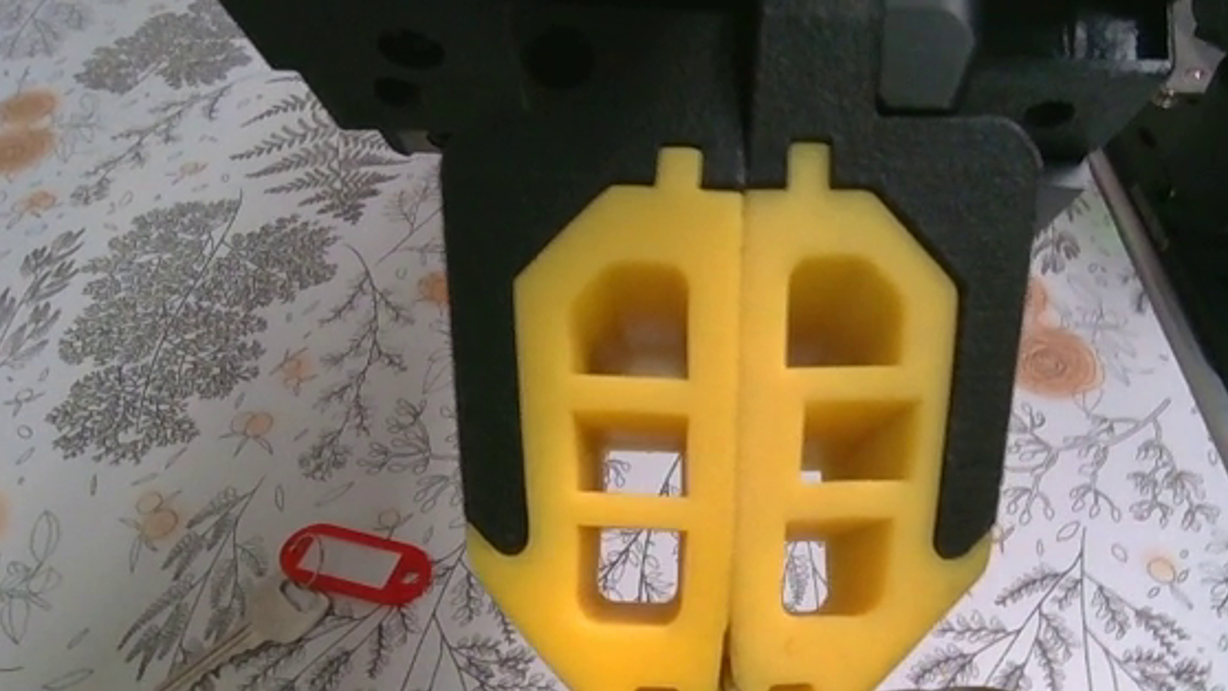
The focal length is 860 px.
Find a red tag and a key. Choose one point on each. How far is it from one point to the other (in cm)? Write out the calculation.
Red tag: at (307, 546), depth ≈ 27.8 cm
Key: at (278, 619), depth ≈ 26.4 cm
Gap in the image plane ≈ 2.2 cm
Depth gap = 27.8 - 26.4 = 1.4 cm
Straight-line distance = √(gap in the image plane² + depth gap²) = √(2.2² + 1.4²) = 2.6 cm
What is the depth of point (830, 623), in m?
0.083
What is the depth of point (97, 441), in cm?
30.7
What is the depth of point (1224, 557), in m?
0.282
